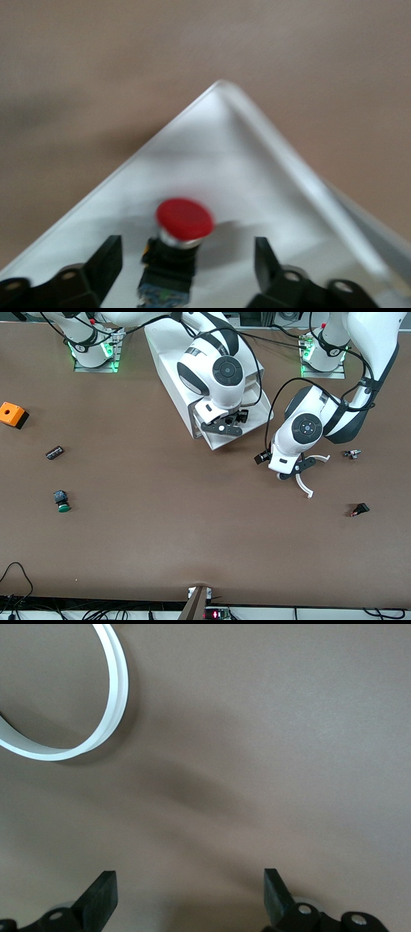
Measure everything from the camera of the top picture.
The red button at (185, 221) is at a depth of 0.20 m.
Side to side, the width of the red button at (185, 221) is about 0.05 m.
